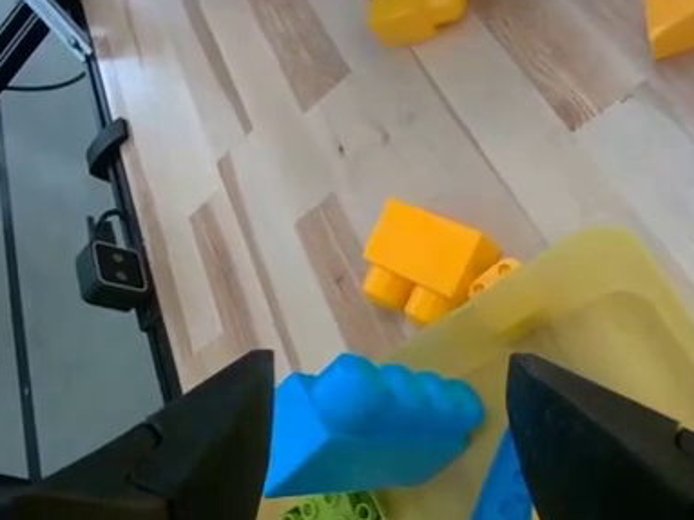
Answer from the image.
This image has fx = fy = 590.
pre-approach end effector alignment for the blue block at (363, 421): Left: 0 cm, down: 7 cm
the blue block at (363, 421) approach depth from the gripper tips: 9 cm
